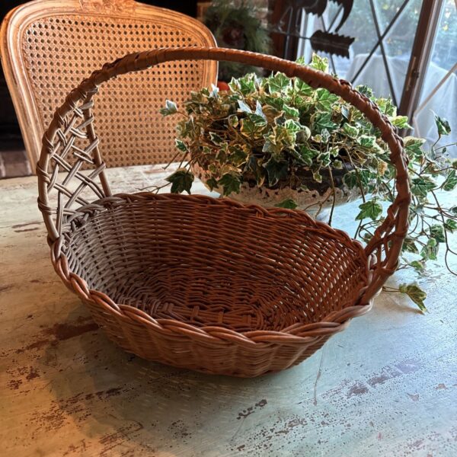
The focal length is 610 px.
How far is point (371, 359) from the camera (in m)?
0.700
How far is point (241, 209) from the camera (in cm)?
83.5
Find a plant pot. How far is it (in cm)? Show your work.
Location: (302, 196)
Edges: (193, 173), (358, 196)
Apparent size = √((358 − 193)² + (196 − 173)²) = 167 px
Real size ≈ 22.9 cm
Distance = focal length × real size ÷ apparent size = 610 × 22.9 ÷ 167 = 83.6 cm
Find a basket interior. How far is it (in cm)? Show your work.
Location: (218, 263)
Edges: (67, 247), (366, 281)
Apparent size = √((366 − 67)² + (281 − 247)²) = 301 px
Real size ≈ 40.1 cm
Distance = focal length × real size ÷ apparent size = 610 × 40.1 ÷ 301 = 81.3 cm
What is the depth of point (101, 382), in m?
0.650
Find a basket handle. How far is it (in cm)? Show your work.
Location: (155, 56)
Edges: (49, 126), (405, 166)
Apparent size = √((405 − 49)² + (166 − 126)²) = 358 px
Real size ≈ 40.6 cm
Distance = focal length × real size ÷ apparent size = 610 × 40.6 ÷ 358 = 69.2 cm
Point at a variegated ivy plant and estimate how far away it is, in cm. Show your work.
Location: (314, 154)
Edges: (167, 101), (455, 209)
Apparent size = √((455 − 167)² + (209 − 101)²) = 308 px
Real size ≈ 41.1 cm
Distance = focal length × real size ÷ apparent size = 610 × 41.1 ÷ 308 = 81.4 cm
